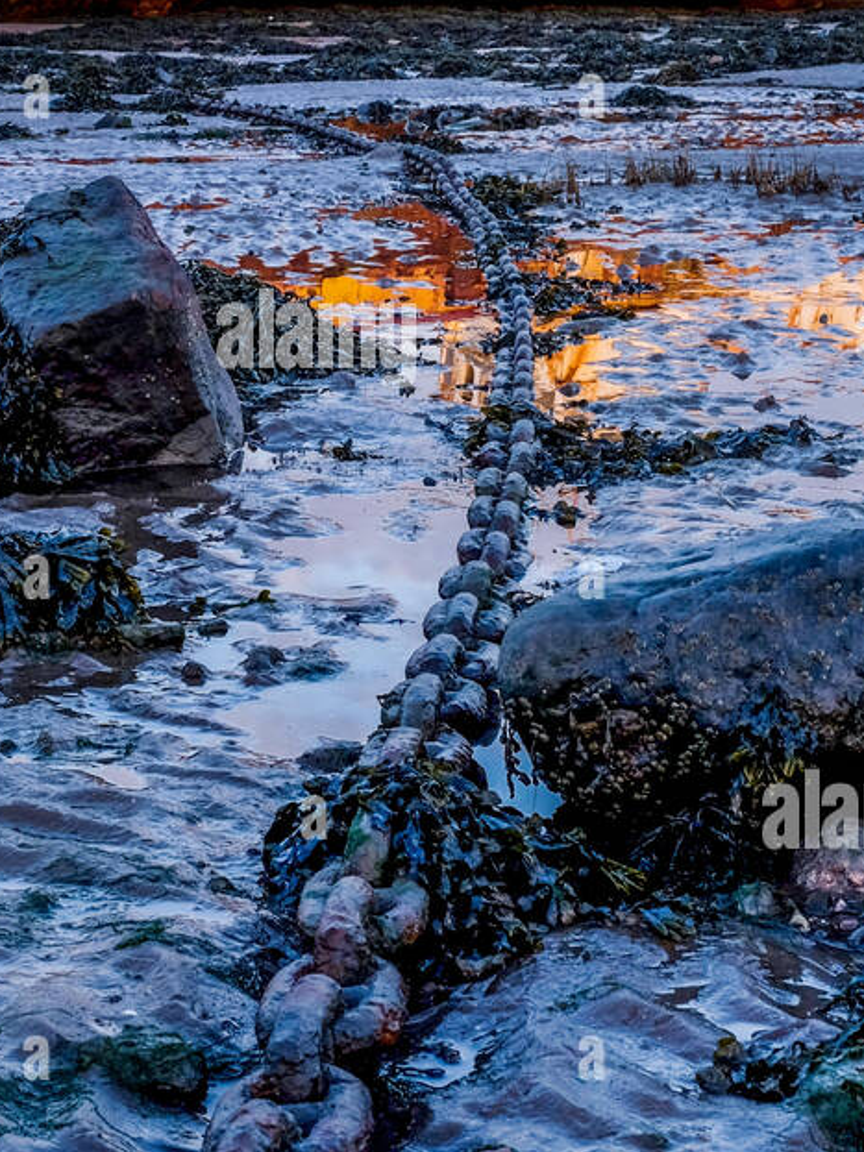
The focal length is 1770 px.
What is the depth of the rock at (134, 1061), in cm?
261.5
